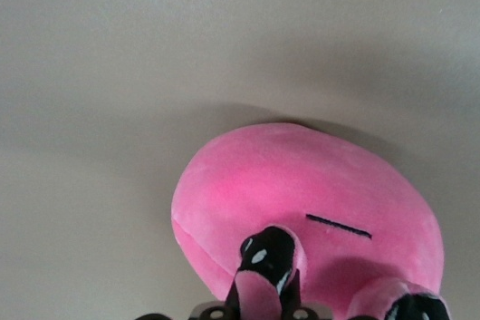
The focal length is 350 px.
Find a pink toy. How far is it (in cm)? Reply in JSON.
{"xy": [365, 251], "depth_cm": 18.0}
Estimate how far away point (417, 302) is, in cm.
15.5
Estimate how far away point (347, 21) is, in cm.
25.8
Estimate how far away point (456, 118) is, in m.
0.29
